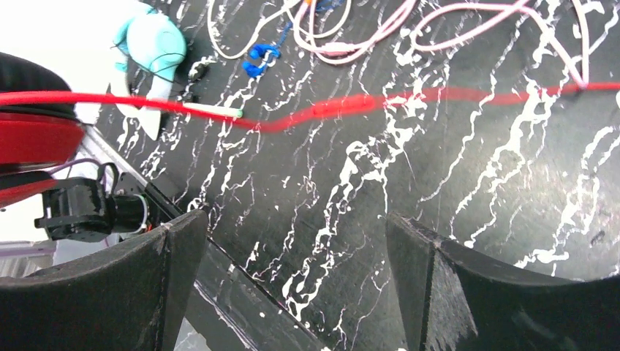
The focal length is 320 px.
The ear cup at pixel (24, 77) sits 115 millimetres from the gripper's fingertips.
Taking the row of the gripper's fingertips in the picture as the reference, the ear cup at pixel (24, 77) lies above it.
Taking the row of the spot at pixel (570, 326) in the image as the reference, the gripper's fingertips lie above it.
